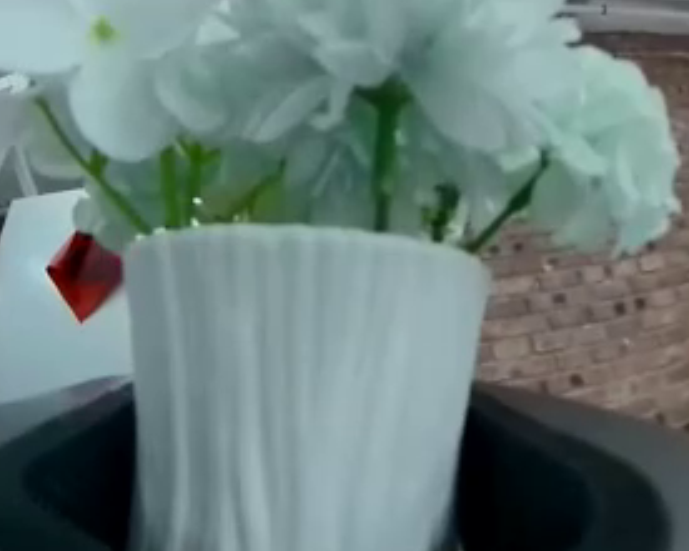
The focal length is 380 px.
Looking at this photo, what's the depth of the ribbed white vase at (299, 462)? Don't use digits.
six centimetres
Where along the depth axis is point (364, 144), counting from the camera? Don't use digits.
six centimetres
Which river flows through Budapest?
The Danube
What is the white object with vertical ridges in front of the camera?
It is a vase.
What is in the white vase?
Flowers
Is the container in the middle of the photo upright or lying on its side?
Upright
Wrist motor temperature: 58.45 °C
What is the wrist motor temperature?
The wrist motor temperature is 58.45 °C.
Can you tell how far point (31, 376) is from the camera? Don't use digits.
forty-eight centimetres
